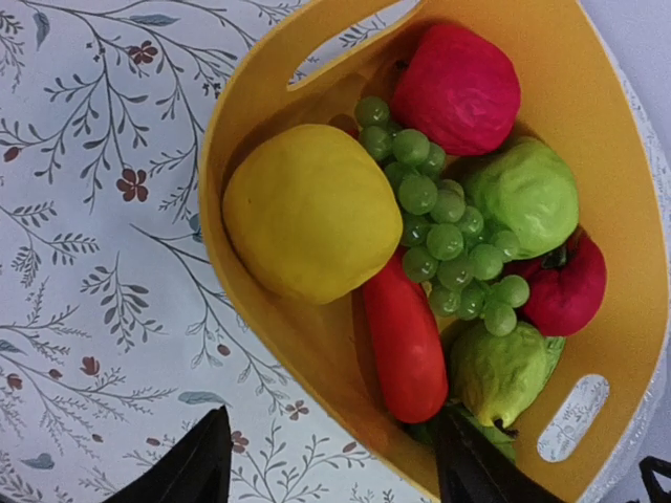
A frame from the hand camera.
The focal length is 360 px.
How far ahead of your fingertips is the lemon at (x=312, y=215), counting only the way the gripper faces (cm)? 5.8 cm
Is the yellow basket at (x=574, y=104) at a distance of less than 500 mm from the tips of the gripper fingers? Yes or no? Yes
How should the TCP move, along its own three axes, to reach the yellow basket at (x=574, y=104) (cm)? 14.6 cm to the right, 9.2 cm up, 12.9 cm forward
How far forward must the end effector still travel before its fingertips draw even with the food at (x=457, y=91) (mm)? 106 mm
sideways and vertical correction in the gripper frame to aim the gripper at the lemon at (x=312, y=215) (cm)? 0.7 cm to the left, 4.2 cm up
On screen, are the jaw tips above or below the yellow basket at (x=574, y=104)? Below
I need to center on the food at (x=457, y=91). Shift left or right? Right
